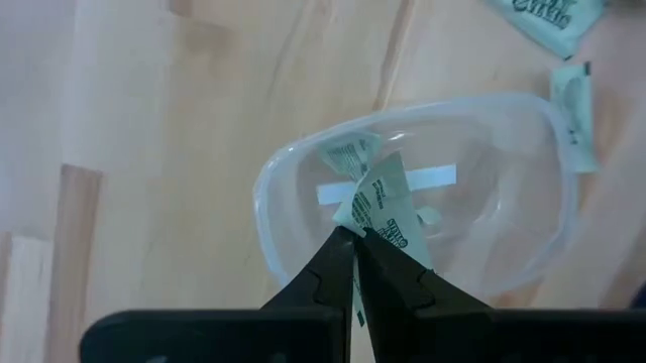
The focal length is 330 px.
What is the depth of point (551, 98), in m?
0.18
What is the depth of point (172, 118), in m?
0.18
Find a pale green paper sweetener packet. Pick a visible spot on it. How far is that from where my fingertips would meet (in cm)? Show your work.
Where the fingertips would meet: at (356, 241), depth ≈ 11.0 cm
Pale green paper sweetener packet: at (570, 87), depth ≈ 17.8 cm
Forward = object depth - fingertip depth = 17.8 - 11.0 = 6.8 cm
Right of the fingertips ≈ 12.5 cm
Down from the fingertips ≈ -7.3 cm
Distance = sqrt(forward^2 + right^2 + down^2) = sqrt(6.8^2 + 12.5^2 + (-7.3)^2) = 16.0 cm
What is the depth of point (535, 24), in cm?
16.9
